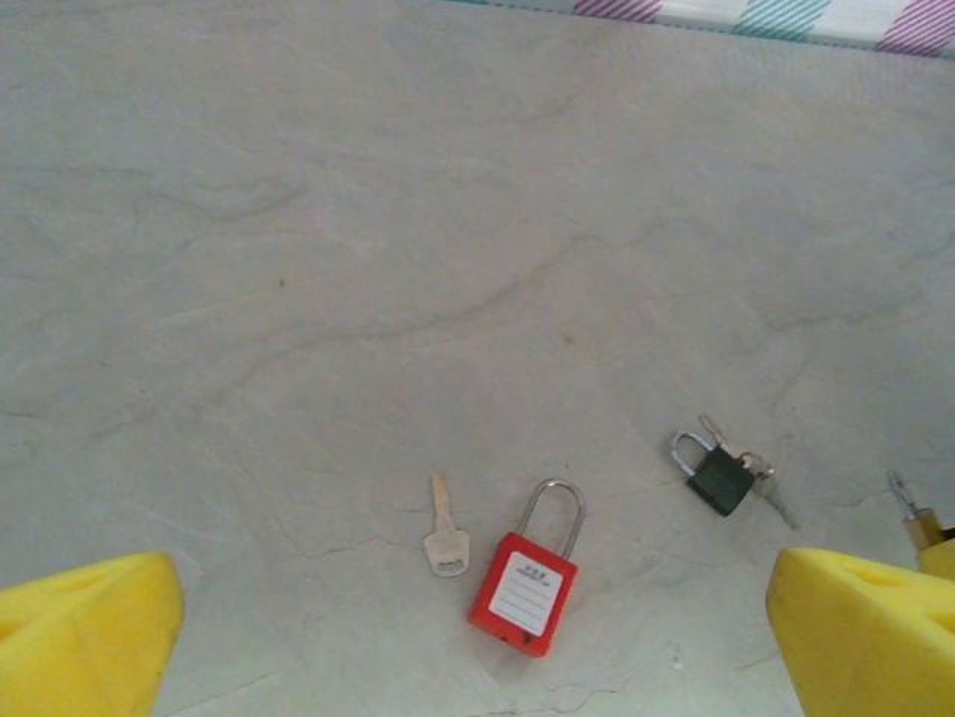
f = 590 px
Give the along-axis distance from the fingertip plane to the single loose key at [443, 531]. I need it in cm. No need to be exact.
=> I'd say 17 cm.
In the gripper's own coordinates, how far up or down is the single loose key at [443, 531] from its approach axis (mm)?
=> It's 139 mm down in the gripper's frame.
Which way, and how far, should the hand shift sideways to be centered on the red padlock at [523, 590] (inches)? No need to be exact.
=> Just about 1 in to the right.
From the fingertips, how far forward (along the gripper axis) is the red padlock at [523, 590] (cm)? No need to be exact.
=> About 13 cm.
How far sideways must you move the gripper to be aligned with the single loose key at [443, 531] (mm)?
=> 13 mm to the left, roughly.
